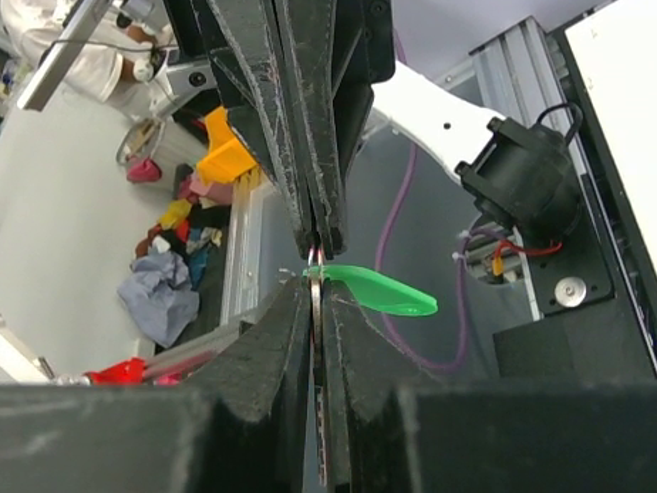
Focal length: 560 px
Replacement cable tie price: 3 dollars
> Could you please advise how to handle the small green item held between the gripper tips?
Grip it gently but securely.
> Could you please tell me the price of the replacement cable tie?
3 dollars
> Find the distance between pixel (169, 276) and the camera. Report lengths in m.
2.39 m
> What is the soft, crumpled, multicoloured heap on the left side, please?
A pile of cloth or clothes
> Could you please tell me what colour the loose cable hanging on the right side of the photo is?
The loose cable is purple.
